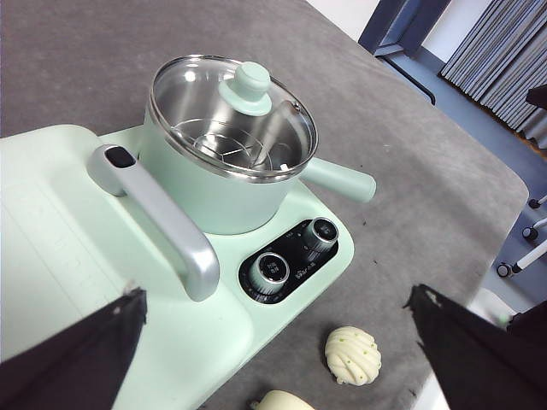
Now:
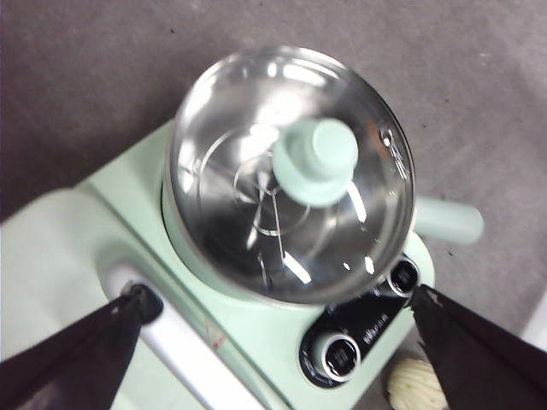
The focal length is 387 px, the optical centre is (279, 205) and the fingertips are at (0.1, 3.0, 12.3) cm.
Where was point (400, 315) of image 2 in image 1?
[326, 265]
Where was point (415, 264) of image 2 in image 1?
[334, 224]
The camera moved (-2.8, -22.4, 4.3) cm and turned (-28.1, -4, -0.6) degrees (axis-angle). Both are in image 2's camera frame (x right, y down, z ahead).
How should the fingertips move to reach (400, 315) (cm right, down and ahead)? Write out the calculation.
In image 1: (326, 265)
Lens distortion: small
With the camera's turn undone = (326, 265) rotated by (28.1, 4, 0.6) degrees = (358, 70)
Parallax in y = 70 − 315 = -245 px
Pixels from centre = 70 − 205 = -135 px
Depth = (focal length × move down − pixels from centre × move ahead) / parallax = (387 × (-22.4) − (-135) × 4.3) / (-245) = (-8668.8 − (-580.5)) / (-245) = -8088.3 / (-245) = 33.0 cm
Right of the camera = (x − centre x) × depth / focal length = (400 − 279) × 33.0 / 387 = 10.3 cm
Down from the camera = (y − centre y) × depth / focal length = (315 − 205) × 33.0 / 387 = 9.4 cm
Offset = (right, down, depth) − fingertips = (10.3, 9.4, 33.0) − (0.1, 3.0, 12.3) = (10.2, 6.4, 20.7) cm
Is that point where the fingertips would close? no
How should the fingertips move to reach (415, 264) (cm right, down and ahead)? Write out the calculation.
In image 1: (334, 224)
Lens distortion: small
With the camera's turn undone = (334, 224) rotated by (28.1, 4, 0.6) degrees = (371, 22)
Parallax in y = 22 − 264 = -242 px
Pixels from centre = 22 − 205 = -183 px
Depth = (focal length × move down − pixels from centre × move ahead) / parallax = (387 × (-22.4) − (-183) × 4.3) / (-242) = (-8668.8 − (-786.9)) / (-242) = -7881.9 / (-242) = 32.6 cm
Right of the camera = (x − centre x) × depth / focal length = (415 − 279) × 32.6 / 387 = 11.5 cm
Down from the camera = (y − centre y) × depth / focal length = (264 − 205) × 32.6 / 387 = 5.0 cm
Offset = (right, down, depth) − fingertips = (11.5, 5.0, 32.6) − (0.1, 3.0, 12.3) = (11.4, 2.0, 20.3) cm
Is that point where the fingertips would close? no
